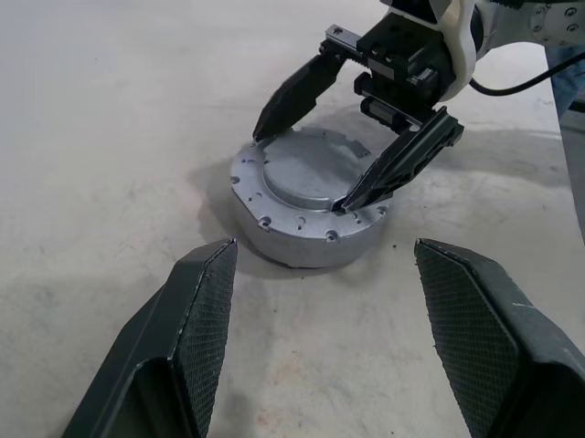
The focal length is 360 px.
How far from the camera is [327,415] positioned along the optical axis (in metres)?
0.148

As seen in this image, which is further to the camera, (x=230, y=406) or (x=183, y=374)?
(x=230, y=406)

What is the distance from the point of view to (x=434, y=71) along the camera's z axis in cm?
18.5

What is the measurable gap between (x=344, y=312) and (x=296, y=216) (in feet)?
0.177

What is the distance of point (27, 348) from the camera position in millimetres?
159

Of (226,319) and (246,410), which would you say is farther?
(246,410)

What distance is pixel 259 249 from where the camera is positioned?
0.200 meters

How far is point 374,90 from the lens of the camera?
21.7 centimetres

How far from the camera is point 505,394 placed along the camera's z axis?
6.2 centimetres

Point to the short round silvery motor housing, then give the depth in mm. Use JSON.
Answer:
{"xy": [306, 229], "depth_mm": 180}

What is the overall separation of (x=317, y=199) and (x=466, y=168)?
0.147 m

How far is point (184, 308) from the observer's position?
6.7 centimetres

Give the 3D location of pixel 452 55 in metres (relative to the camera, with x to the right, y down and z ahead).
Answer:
(0.083, -0.087, 0.186)

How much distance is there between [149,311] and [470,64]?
7.84 inches

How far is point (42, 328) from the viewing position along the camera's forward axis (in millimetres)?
165

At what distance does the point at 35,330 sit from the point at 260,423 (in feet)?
0.370

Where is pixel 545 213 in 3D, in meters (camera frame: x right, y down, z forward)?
(0.171, -0.005, 0.241)

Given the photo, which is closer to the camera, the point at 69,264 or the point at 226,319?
the point at 226,319
